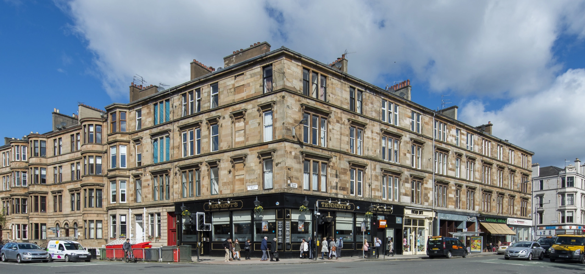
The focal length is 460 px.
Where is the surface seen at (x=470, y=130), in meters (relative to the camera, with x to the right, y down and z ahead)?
(20.42, -0.79, 52.28)

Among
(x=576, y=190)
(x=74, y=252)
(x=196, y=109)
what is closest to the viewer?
(x=74, y=252)

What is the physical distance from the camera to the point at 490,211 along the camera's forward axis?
5419 centimetres

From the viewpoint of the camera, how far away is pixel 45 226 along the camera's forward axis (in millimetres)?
50469

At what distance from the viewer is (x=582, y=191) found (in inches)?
2965

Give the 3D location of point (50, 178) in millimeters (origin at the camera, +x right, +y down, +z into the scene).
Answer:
(-27190, 4677, 51188)

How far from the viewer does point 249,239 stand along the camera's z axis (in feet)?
104

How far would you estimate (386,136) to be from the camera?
39938 mm

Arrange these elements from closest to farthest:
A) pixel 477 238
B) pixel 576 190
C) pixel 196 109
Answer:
pixel 196 109 → pixel 477 238 → pixel 576 190

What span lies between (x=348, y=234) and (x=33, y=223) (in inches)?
1440

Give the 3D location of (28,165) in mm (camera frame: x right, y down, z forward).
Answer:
(-30651, 3339, 52781)

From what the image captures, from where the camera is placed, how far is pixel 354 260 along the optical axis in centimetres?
3094

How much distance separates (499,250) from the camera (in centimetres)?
4825

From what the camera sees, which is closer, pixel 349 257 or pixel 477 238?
pixel 349 257

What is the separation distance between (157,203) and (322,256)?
52.7 ft

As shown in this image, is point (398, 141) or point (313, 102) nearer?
point (313, 102)

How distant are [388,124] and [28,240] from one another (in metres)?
40.3

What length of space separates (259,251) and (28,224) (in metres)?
34.0

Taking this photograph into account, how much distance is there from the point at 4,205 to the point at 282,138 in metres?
47.5

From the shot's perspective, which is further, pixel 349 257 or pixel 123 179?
pixel 123 179

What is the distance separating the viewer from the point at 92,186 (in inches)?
1726

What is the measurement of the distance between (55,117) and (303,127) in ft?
114

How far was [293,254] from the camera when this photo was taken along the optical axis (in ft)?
99.5
